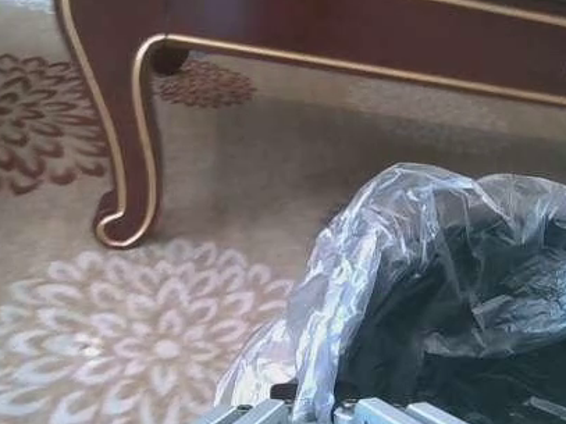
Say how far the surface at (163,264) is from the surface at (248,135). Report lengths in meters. It comes to 0.468 m.
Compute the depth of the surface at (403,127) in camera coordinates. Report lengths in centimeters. Its depth is about 138.6 cm.
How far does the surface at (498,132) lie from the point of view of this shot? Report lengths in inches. The depth is 58.2 in.
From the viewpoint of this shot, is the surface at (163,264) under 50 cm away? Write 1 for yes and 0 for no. 0
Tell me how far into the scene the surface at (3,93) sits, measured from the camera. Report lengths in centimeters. About 113.1 cm.
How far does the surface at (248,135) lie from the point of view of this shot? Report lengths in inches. The camera is 46.5 in from the surface at (248,135).
